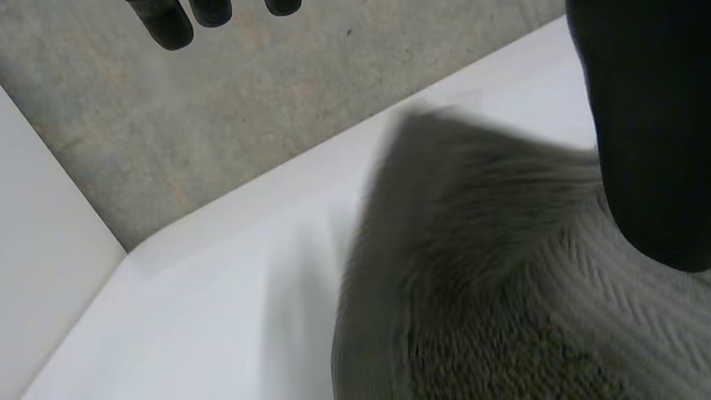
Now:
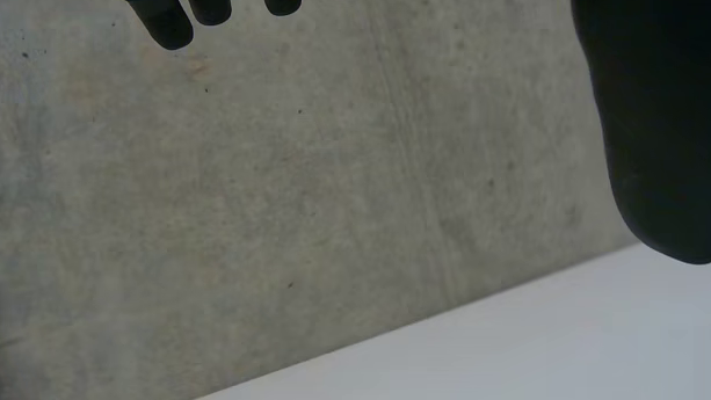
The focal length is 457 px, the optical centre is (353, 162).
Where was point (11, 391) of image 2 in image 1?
[95, 187]
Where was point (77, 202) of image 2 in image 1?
out of view
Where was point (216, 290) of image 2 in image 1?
[269, 51]
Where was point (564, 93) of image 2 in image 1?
out of view
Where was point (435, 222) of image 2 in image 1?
out of view
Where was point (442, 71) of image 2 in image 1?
out of view
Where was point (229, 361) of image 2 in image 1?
[300, 125]
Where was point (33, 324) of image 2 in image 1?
[89, 120]
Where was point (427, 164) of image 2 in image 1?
out of view
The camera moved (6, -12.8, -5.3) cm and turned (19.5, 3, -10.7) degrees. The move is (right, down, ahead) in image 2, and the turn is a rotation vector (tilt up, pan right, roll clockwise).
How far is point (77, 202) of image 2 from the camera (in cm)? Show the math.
Match in image 1: out of view, so can't triangulate
Depth by eye ≈ 55.2 cm
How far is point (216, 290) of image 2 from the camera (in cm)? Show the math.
Match in image 1: (269, 51)
Lens distortion: small
Without the rotation = (269, 51) rotated by (-19.5, -3, 10.7) degrees = (254, 192)
Shift in y = 192 − 290 = -98 px
Pixels from centre = 192 − 162 = 30 px
Depth = (focal length × move down − pixels from centre × move ahead) ÷ shift = (457 × (-12.8) − 30 × (-5.3)) ÷ (-98) = (-5849.6 − (-159)) ÷ (-98) = -5690.6 ÷ (-98) = 58.1 cm
